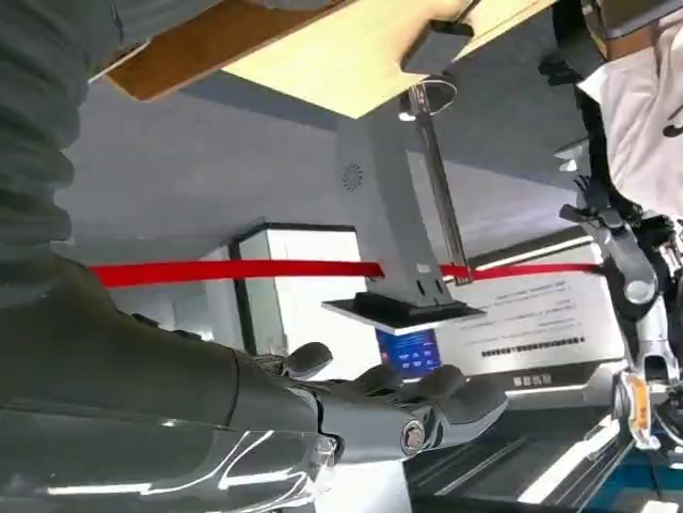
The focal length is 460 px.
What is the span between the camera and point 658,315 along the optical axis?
4.962 ft

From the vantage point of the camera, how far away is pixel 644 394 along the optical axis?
5.631 ft

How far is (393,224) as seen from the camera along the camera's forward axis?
4.785 feet

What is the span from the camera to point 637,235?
1660mm

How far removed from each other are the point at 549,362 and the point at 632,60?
7728 mm

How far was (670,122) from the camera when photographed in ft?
2.66

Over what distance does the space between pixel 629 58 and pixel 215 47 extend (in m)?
0.84

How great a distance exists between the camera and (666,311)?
1568 mm

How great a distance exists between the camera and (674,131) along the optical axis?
31.92 inches

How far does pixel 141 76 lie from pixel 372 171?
1.26 meters

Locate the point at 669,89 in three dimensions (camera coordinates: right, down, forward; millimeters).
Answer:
(603, -308, 792)

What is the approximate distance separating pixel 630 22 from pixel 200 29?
200mm

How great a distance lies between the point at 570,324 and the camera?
7.30m

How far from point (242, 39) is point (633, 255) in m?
1.71

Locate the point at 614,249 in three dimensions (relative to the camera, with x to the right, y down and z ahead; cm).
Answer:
(100.2, -2.6, 160.7)

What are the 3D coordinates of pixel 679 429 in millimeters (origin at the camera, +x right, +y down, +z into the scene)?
(1334, 682, 1689)

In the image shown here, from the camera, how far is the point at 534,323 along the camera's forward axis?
7.74m
